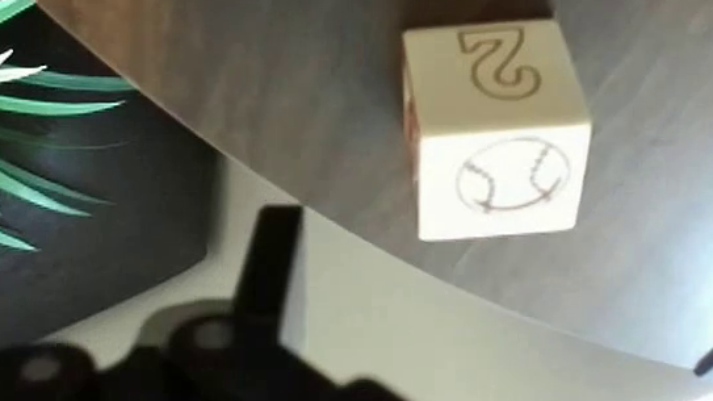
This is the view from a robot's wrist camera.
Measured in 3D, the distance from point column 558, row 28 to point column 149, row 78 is 80 mm.
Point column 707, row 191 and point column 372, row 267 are 722 mm apart.
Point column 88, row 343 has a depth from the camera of 1074 mm.
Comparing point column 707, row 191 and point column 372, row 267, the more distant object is point column 372, row 267.
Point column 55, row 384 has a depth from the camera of 105 mm.
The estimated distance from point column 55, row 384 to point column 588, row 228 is 158 mm.
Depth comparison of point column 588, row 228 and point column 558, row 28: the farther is point column 588, row 228.
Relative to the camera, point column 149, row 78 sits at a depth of 190 mm.
